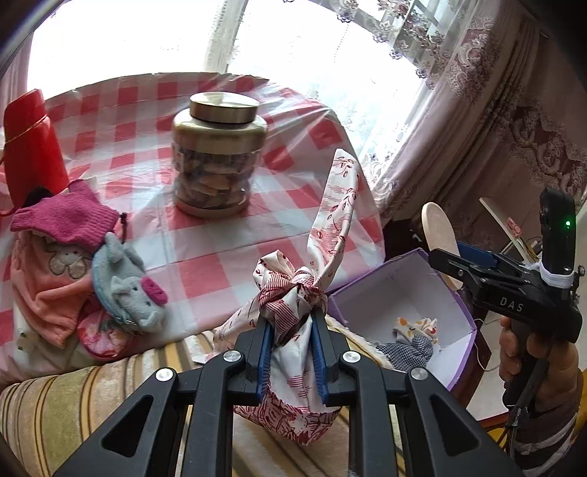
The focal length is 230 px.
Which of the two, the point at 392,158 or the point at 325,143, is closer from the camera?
the point at 325,143

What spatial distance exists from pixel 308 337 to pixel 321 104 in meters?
0.493

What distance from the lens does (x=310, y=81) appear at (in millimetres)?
675

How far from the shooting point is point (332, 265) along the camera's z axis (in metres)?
0.116

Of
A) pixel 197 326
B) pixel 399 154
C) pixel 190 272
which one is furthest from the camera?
pixel 399 154

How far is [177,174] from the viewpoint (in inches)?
11.13

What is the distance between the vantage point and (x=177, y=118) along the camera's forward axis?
0.236 meters

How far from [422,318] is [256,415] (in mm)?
518

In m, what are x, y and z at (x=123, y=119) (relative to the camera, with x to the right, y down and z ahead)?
(-0.412, -0.333, 0.376)

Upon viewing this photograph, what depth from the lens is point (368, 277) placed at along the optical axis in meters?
0.362

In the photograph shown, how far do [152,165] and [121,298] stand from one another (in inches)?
12.67

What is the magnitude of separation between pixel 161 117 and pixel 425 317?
794 mm

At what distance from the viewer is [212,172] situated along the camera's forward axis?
27.7 cm

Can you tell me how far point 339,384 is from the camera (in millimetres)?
66

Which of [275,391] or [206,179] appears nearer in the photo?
[275,391]

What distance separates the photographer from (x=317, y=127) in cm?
41.1

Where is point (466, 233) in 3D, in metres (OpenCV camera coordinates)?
(1.459, -0.160, 1.445)
